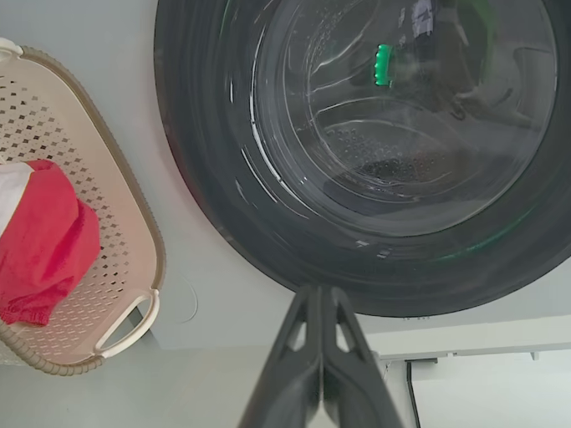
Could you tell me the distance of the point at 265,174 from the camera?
438mm

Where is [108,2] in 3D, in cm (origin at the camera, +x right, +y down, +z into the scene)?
(-17.2, -20.8, 42.7)

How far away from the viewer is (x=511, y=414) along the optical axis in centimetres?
278.8

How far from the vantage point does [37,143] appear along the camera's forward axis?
0.468m

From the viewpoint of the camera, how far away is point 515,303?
1.434ft

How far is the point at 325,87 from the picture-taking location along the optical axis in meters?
0.443

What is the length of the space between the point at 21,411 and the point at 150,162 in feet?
0.979

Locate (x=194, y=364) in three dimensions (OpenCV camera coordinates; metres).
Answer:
(-0.161, 0.270, 0.750)

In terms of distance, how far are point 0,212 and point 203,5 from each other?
24.3 cm

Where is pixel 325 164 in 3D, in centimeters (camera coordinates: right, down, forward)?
(4.6, -5.4, 46.3)

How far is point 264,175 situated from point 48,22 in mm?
273

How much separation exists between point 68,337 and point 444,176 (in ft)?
1.359

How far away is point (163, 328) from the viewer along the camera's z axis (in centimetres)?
59.6

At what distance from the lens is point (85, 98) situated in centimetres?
44.7

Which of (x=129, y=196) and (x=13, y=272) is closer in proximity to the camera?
(x=13, y=272)

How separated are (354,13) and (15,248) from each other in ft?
1.225

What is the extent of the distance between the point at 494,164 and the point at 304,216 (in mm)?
199

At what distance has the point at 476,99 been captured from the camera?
1.308ft

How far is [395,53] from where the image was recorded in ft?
1.362
